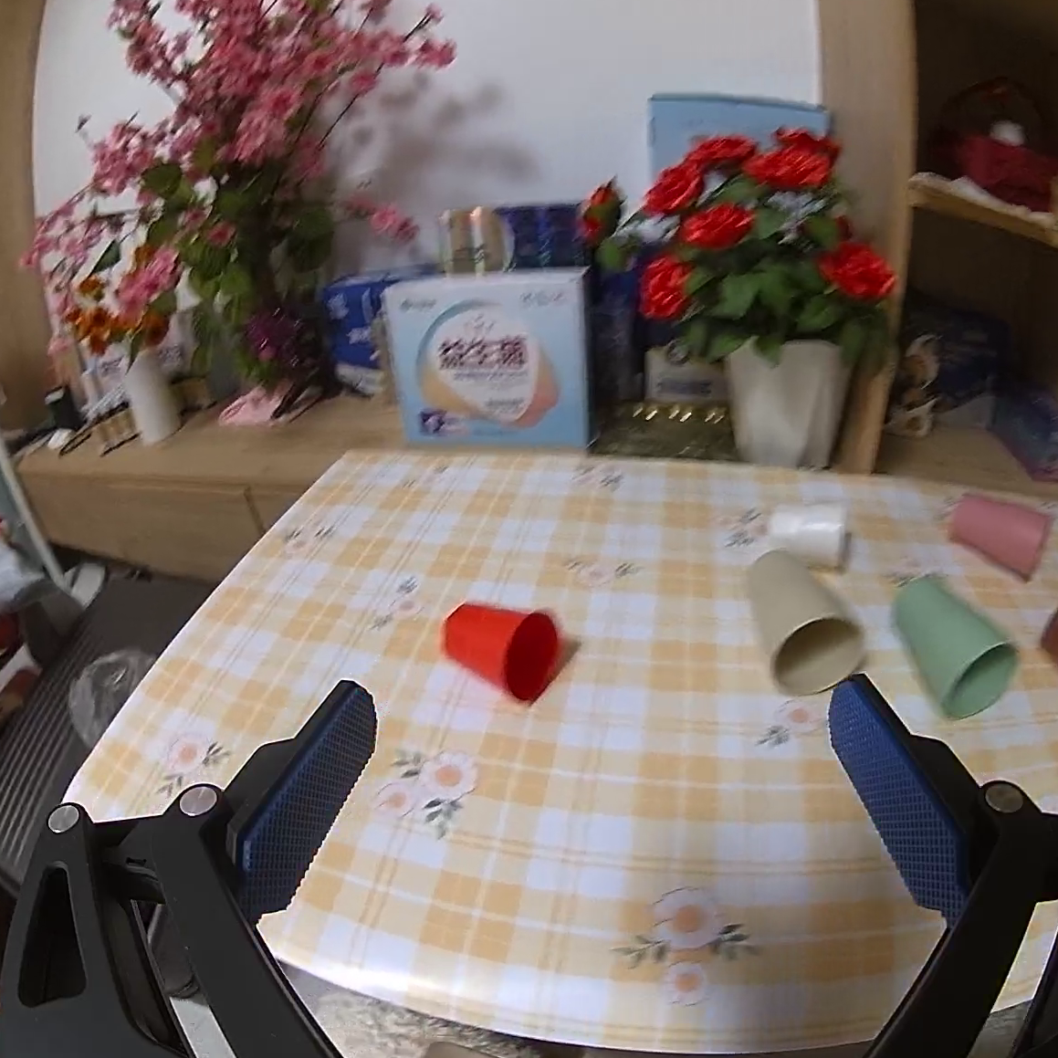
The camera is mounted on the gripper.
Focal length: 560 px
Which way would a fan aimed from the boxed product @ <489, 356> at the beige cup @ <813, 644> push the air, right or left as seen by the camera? Right.
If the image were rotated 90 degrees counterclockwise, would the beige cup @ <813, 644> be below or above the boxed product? Above.
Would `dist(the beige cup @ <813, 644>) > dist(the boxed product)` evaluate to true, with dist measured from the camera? No.
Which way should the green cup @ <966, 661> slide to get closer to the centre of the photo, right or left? Left.
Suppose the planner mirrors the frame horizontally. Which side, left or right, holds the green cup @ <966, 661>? Left.
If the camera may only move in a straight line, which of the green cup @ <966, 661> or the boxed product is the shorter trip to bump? The green cup.
